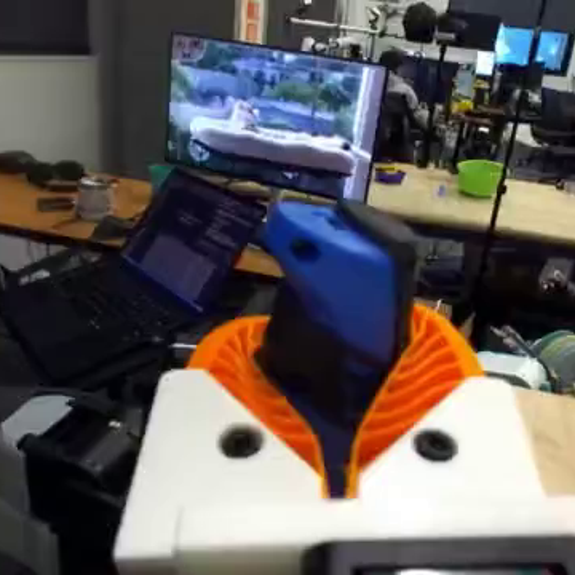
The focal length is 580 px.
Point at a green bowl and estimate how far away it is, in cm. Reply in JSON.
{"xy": [476, 170], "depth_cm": 260.1}
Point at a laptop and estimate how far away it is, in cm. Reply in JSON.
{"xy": [99, 312], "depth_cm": 94.5}
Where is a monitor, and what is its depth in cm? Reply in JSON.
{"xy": [273, 109], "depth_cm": 158.2}
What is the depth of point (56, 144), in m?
3.19
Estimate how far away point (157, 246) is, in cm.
107.1
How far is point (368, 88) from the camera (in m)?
1.46
